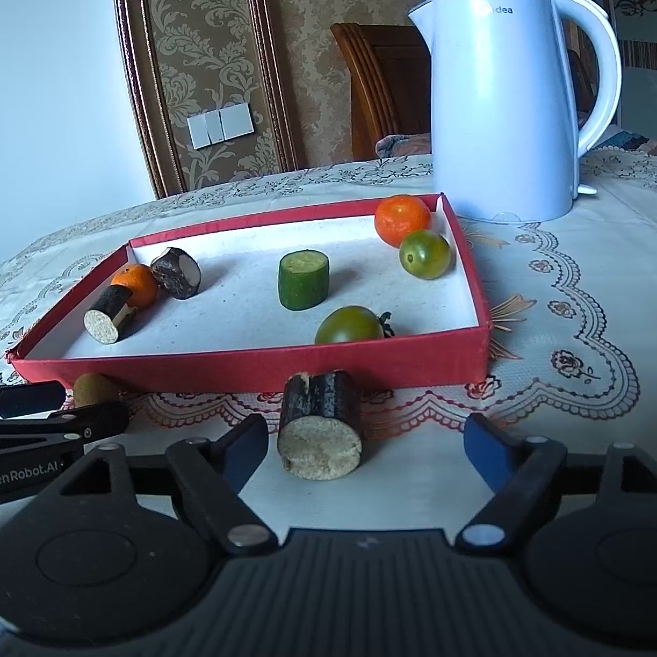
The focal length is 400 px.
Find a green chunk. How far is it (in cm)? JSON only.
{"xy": [304, 272], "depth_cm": 24.0}
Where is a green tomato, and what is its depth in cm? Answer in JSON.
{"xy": [424, 253], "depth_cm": 25.2}
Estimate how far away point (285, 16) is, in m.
0.919
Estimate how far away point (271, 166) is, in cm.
106.0
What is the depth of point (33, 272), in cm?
47.6
